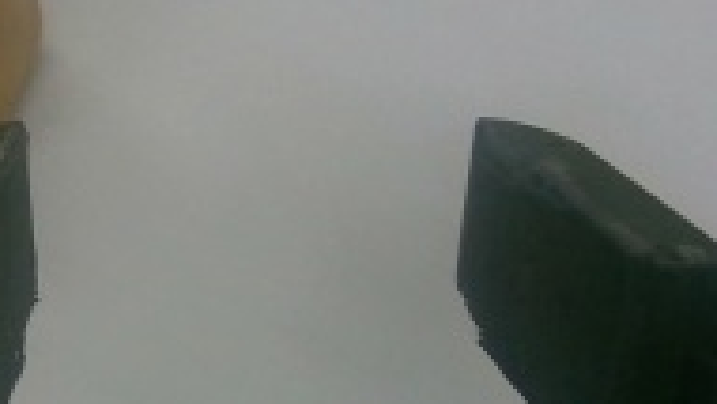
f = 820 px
Using depth, how far is pixel (175, 28) from pixel (88, 103)? Round it.
Answer:
approximately 0.04 m
I'm wondering how far pixel (194, 243) is from pixel (179, 179). Round it.
Answer:
approximately 0.02 m
Checking: how far is pixel (326, 118) from my camera right now? Round it.
Answer:
approximately 0.22 m
